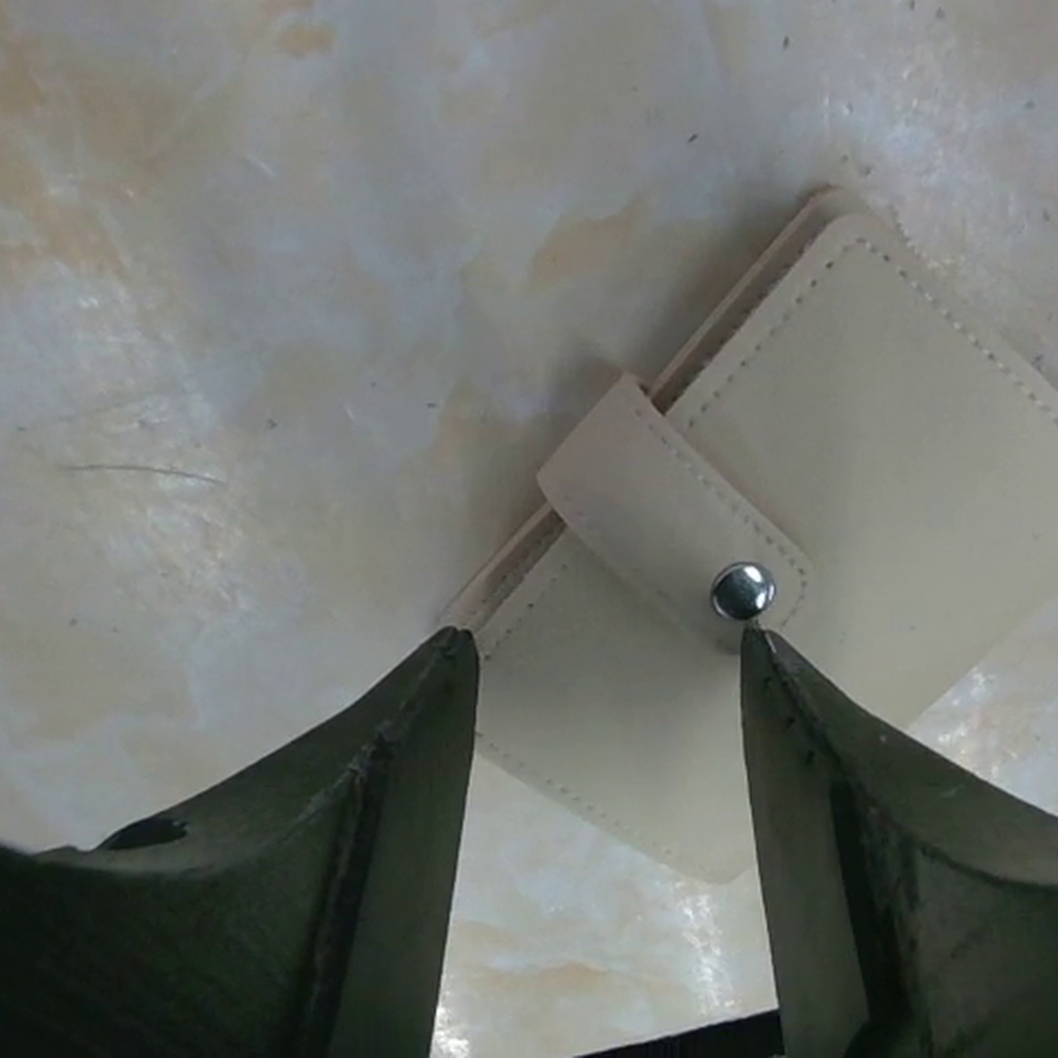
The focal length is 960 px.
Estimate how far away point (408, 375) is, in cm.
15.1
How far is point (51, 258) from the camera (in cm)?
13.9
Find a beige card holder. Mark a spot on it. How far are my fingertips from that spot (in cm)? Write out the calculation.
Where the fingertips would meet: pixel (606, 653), depth ≈ 14.9 cm
Beige card holder: pixel (847, 450), depth ≈ 14.3 cm
Ahead = object depth - fingertip depth = 14.3 - 14.9 = -0.6 cm
Right of the fingertips ≈ 3.6 cm
Down from the fingertips ≈ -3.1 cm
Total distance = √(ahead² + right² + down²) = √((-0.6)² + 3.6² + (-3.1)²) = 4.8 cm
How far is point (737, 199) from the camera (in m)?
0.144
